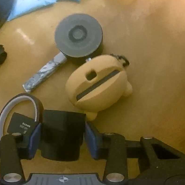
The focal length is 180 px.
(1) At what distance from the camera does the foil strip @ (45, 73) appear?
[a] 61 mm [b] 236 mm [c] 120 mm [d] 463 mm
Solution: b
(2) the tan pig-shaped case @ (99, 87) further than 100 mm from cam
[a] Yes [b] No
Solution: a
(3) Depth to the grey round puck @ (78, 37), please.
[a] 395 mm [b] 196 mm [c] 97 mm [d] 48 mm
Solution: b
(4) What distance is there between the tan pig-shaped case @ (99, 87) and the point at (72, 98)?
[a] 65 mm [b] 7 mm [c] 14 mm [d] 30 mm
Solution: d
